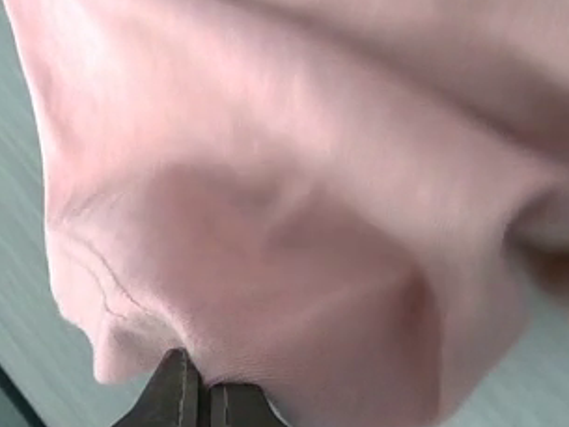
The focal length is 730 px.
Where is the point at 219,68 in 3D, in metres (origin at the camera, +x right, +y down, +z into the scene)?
(-0.016, -0.035, 0.178)

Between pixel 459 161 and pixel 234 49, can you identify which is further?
pixel 234 49

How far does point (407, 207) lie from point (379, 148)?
14mm

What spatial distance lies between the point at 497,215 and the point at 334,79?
4.6 centimetres

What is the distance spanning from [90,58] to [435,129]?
0.104m

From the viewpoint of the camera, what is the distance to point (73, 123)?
0.213 metres

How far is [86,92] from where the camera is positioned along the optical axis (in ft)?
0.688

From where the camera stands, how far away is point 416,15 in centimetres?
15.4

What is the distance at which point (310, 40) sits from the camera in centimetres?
16.6

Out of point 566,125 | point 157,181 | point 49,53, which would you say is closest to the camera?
point 566,125

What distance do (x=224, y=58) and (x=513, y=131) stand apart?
69 mm

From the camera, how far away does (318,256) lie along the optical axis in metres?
0.166

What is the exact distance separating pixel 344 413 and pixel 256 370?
0.93 inches

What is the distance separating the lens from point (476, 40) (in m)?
0.148

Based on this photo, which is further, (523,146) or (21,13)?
(21,13)

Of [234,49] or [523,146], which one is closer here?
[523,146]

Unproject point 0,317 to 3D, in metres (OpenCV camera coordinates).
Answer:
(-0.134, 0.049, 0.333)

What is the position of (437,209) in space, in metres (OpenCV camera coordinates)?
(0.031, 0.000, 0.151)

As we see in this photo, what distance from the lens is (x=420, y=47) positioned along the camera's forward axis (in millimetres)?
156

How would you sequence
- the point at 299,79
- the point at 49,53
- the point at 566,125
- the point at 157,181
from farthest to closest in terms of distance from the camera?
1. the point at 49,53
2. the point at 157,181
3. the point at 299,79
4. the point at 566,125

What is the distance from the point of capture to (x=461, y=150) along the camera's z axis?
0.150 metres

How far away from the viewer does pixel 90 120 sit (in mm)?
209

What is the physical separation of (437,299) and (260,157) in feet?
0.176
